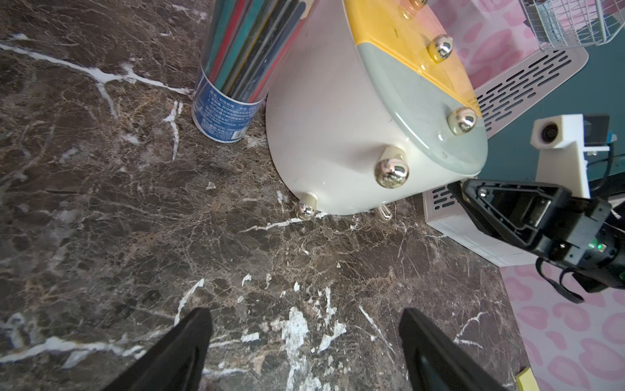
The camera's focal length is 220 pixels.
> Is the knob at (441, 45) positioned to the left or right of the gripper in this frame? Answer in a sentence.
To grasp the knob at (441, 45), the jaws have to slide right.
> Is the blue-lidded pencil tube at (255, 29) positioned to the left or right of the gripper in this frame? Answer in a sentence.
To grasp the blue-lidded pencil tube, the jaws have to slide left.
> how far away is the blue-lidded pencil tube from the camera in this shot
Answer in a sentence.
The picture puts the blue-lidded pencil tube at a depth of 15.2 centimeters.
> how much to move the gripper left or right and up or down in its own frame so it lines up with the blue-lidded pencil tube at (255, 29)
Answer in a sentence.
Aligning the claw with the blue-lidded pencil tube at (255, 29) in gripper coordinates takes 3.5 centimeters left and 11.5 centimeters up.
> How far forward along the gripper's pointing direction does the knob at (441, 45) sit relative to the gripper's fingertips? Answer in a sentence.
The fingertips would come level with the knob at (441, 45) after a forward move of 16.7 centimeters.
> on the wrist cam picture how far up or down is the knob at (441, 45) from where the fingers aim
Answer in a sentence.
The vertical component of the knob at (441, 45)'s offset from the gripper axis, in the wrist image, is 11.1 centimeters up.
